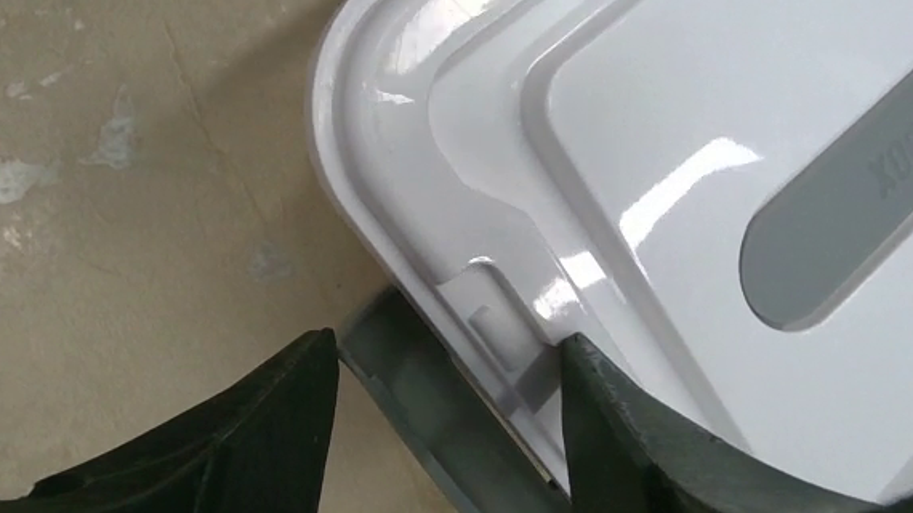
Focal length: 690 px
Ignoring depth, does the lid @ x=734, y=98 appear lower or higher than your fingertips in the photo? higher
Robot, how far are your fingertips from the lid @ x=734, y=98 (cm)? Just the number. 8.9
